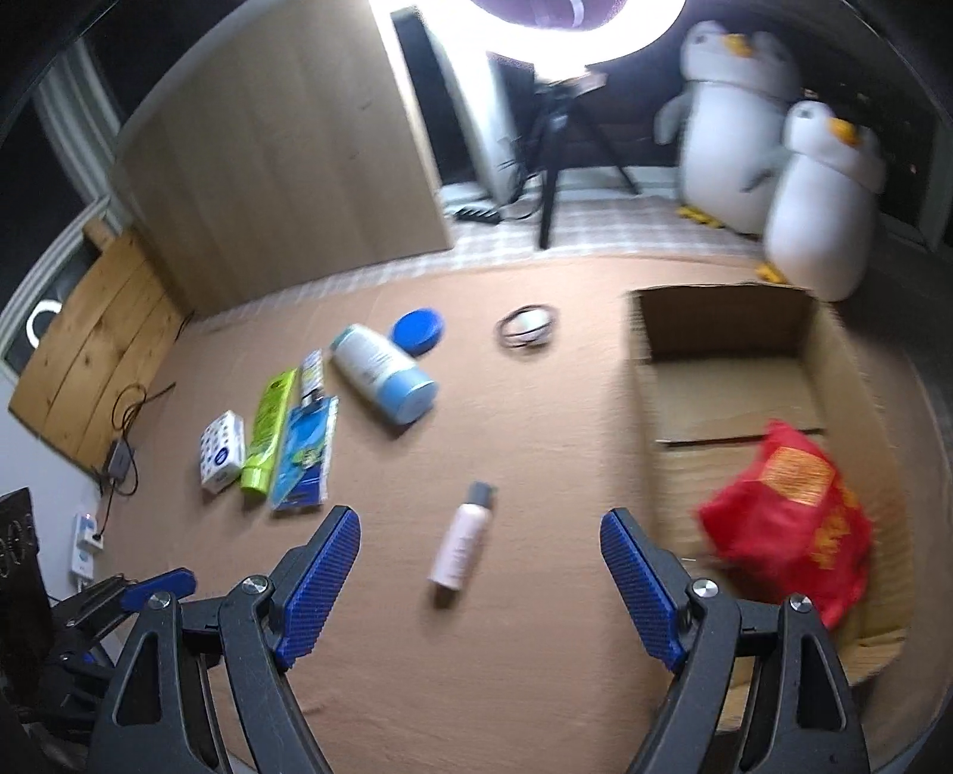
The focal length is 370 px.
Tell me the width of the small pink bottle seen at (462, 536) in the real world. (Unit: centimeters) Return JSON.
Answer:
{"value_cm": 2.2}
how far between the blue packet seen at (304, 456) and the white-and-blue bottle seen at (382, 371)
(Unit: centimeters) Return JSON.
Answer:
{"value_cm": 10.2}
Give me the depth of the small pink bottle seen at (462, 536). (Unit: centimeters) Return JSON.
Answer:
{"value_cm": 21.5}
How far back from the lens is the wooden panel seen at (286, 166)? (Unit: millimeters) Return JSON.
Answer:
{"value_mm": 344}
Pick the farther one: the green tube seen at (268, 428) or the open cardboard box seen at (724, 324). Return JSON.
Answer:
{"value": "green tube"}
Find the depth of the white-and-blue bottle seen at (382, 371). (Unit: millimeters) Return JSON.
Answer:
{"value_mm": 291}
